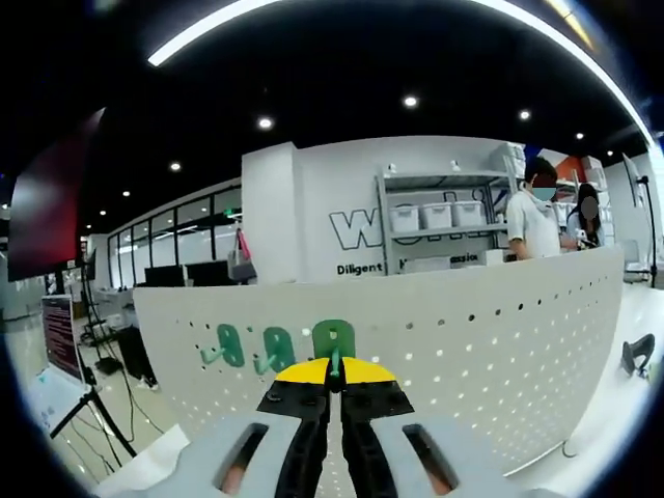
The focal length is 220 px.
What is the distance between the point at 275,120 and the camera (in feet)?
8.122

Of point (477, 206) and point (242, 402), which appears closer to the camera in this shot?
point (242, 402)

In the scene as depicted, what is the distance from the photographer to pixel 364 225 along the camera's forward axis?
257.0 centimetres

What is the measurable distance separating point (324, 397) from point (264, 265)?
8.272ft

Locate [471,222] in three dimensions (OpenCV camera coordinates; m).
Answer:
(1.329, -0.333, 1.835)

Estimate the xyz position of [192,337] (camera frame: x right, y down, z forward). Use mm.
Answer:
(-152, 86, 185)

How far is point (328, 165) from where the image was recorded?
2.627 m

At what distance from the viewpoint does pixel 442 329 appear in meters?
0.145

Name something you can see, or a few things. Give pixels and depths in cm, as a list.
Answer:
- plate [466, 332]: 14.1 cm

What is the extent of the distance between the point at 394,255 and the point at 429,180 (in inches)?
37.40

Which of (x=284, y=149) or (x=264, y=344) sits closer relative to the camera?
(x=264, y=344)

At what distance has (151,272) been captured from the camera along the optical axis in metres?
1.902

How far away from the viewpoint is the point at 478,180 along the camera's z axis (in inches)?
79.01

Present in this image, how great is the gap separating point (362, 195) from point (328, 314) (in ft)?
8.367

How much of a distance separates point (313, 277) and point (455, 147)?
257.5cm

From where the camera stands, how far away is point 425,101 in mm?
2113

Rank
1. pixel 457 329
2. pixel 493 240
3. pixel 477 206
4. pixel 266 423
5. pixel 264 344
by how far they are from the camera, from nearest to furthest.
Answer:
1. pixel 266 423
2. pixel 457 329
3. pixel 264 344
4. pixel 477 206
5. pixel 493 240

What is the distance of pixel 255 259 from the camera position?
2.465m
